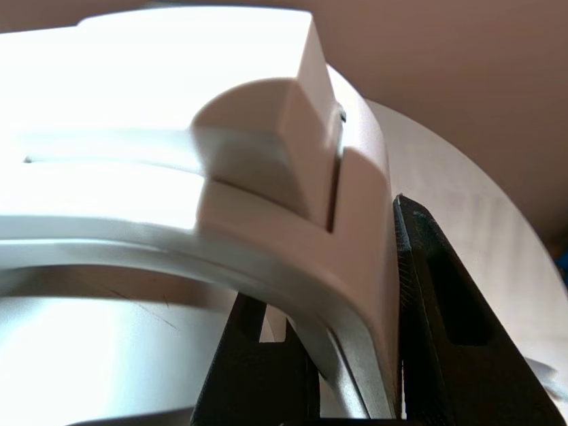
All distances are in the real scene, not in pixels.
[request] Judging from the image, how far is the spot at x=445, y=98 from the spot at x=396, y=120?
[reply] My estimate is 0.090 metres.
[request] How far is the spot at x=559, y=373 from where the picture was taken?
[reply] Its depth is about 0.334 metres.
[request] Need the farther of the spot at x=537, y=350 and the spot at x=541, y=131 from the camera.
[reply] the spot at x=541, y=131
[request] The spot at x=468, y=144 is it farther from camera than the spot at x=396, y=120? Answer yes or no.
[reply] Yes
[request] What's the length of the vector from the spot at x=411, y=60 to the spot at x=468, y=144?
[reply] approx 0.175 metres
